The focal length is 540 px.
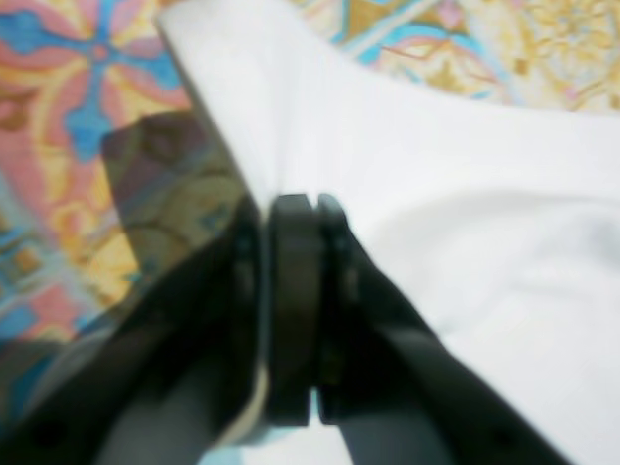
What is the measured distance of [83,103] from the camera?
0.520 feet

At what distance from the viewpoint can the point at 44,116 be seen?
0.504 ft

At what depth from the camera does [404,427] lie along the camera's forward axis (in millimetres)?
74

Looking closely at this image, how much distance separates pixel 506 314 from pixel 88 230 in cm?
14.6

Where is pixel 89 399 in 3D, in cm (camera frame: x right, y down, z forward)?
(-2.8, 2.1, 6.6)

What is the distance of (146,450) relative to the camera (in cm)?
7.1

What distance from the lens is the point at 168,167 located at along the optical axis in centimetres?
16.5

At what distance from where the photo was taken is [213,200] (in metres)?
0.169

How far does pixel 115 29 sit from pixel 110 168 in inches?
1.70

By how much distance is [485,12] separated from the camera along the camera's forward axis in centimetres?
22.7

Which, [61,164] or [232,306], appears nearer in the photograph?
[232,306]

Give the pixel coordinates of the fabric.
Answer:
(539, 227)

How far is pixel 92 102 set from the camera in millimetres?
159

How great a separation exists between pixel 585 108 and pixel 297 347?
0.660 ft

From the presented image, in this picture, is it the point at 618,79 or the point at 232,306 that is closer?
the point at 232,306

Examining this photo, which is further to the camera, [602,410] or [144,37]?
[602,410]

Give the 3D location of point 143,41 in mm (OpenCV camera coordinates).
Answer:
(-51, -59, 168)

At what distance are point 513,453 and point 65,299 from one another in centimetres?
12.6
